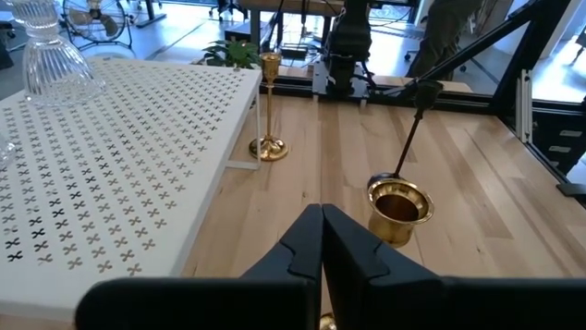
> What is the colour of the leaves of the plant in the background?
The leaves of the plant are green.
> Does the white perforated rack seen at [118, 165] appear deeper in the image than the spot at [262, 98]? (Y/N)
N
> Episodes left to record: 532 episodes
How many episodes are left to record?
There are 532 episodes left to record.
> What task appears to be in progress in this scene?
Apparently handling or arranging candle holders
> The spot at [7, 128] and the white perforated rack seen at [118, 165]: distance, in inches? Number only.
4.7
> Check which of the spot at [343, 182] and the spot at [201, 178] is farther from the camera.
spot at [343, 182]
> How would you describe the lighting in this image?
Bright indoor lighting with some reflections
